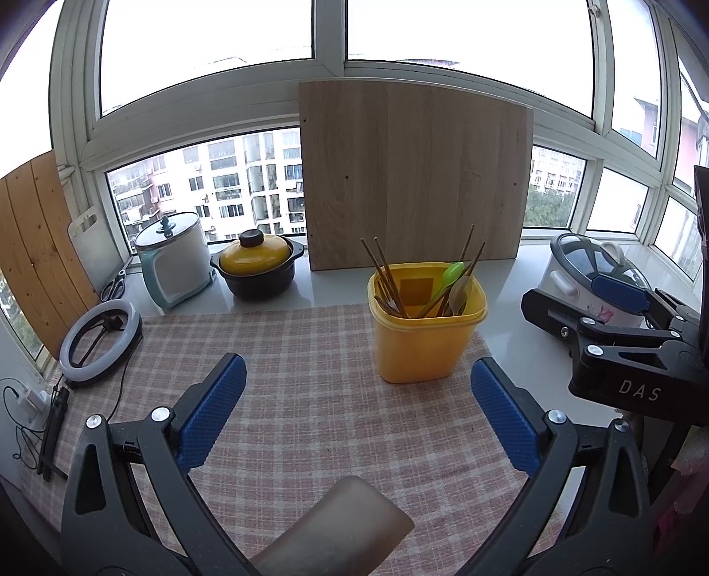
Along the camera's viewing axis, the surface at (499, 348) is 42.4 cm out.
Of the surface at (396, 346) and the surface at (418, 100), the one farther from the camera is the surface at (418, 100).
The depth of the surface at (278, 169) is 61.6 cm.
